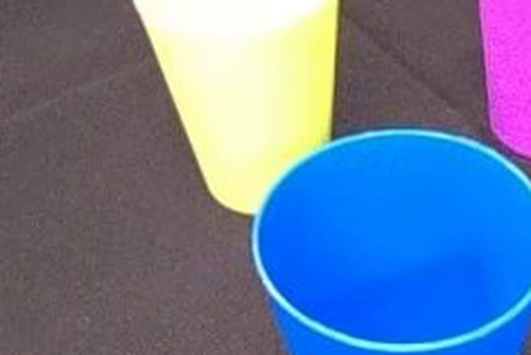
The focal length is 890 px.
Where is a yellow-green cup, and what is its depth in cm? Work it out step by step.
Pixel: (242, 55)
Edge pixels: (171, 94), (337, 29)
Apparent size = sqrt((337 - 171)^2 + (94 - 29)^2) = 178 px
Actual size: about 5.5 cm
Distance = focal length * actual size / apparent size = 890 * 5.5 / 178 = 27.5 cm
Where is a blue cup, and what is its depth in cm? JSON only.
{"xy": [401, 274], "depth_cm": 23.6}
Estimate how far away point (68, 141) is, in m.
0.344
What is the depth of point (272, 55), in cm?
25.4
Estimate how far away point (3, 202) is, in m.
0.321
